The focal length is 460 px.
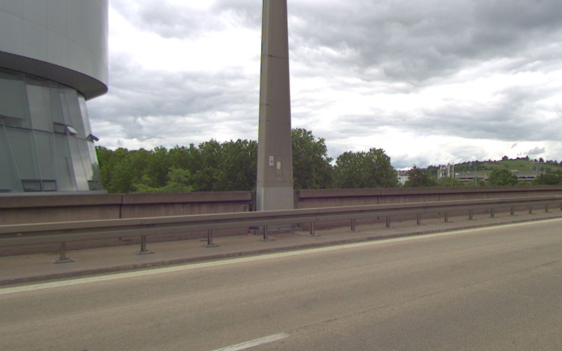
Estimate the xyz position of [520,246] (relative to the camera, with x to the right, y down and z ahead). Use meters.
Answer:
(4.90, 1.41, 9.29)

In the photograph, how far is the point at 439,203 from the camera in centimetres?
1316

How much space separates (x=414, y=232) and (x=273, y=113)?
458 cm

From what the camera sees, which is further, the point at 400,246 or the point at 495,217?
the point at 495,217

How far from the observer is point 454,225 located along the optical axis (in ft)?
41.6

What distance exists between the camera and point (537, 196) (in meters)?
16.4

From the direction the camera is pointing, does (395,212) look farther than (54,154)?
No

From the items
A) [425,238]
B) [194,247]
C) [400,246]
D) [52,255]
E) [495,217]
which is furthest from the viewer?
[495,217]

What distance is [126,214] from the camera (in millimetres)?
9377

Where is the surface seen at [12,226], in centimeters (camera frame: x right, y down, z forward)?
(-395, 73, 709)

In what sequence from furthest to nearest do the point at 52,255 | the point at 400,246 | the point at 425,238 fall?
the point at 425,238
the point at 400,246
the point at 52,255

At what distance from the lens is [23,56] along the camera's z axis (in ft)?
87.3

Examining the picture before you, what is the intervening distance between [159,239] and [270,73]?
452cm

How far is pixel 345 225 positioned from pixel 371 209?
3.73 feet

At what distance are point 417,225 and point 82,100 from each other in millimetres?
31582

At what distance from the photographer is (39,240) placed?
23.9 feet

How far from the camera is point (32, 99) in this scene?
28.8 meters

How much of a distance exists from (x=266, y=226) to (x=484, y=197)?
969 centimetres

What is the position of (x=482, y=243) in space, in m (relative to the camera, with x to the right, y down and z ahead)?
(4.35, 1.41, 9.84)

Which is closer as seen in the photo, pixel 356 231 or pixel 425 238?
pixel 425 238

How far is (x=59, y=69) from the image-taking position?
97.6ft

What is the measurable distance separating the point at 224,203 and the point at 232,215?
1484 mm

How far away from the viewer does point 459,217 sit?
14.8 m
